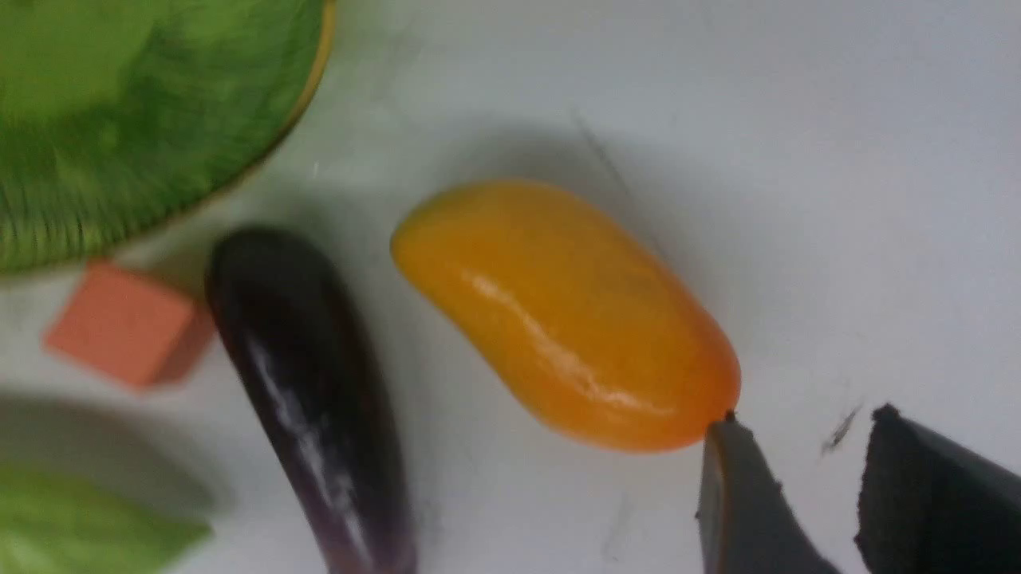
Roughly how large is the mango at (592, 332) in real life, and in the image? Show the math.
Actual size ≈ 11.0 cm
Opposite edges: (458, 187), (694, 443)
Size in pixels = √((694 - 458)² + (443 - 187)²) = 348 px
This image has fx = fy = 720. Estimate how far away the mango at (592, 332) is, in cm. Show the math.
Depth = focal length · actual size / size in pixels = 720 · 11.0 / 348 = 22.8 cm
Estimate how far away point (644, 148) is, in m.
0.276
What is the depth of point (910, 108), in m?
0.278
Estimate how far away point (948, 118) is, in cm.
27.7
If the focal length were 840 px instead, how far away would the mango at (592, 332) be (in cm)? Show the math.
Depth = focal length · actual size / size in pixels = 840 · 11.0 / 348 = 26.6 cm
